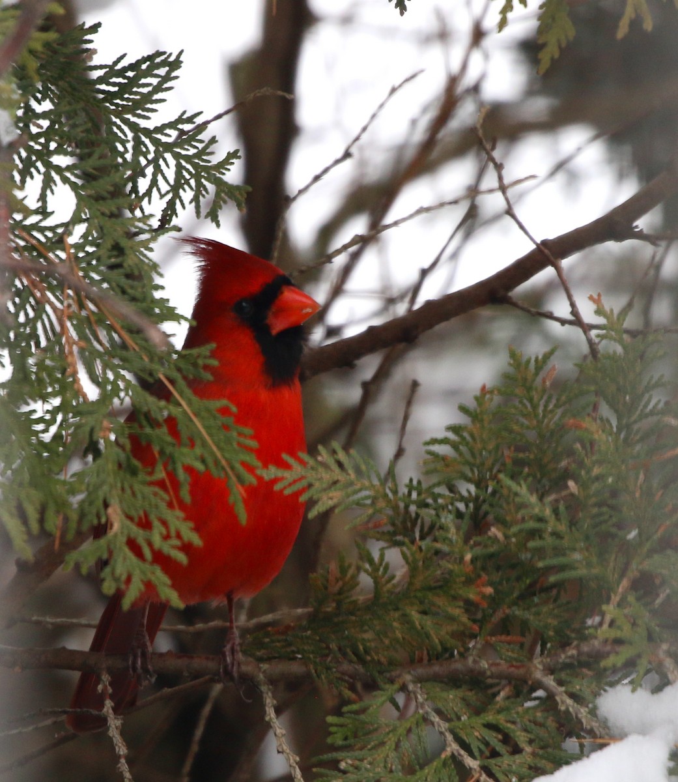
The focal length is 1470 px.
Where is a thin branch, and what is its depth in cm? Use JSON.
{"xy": [536, 243], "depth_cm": 63.5}
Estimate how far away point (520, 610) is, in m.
0.57
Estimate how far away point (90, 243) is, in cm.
54.7
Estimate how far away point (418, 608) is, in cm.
58.8
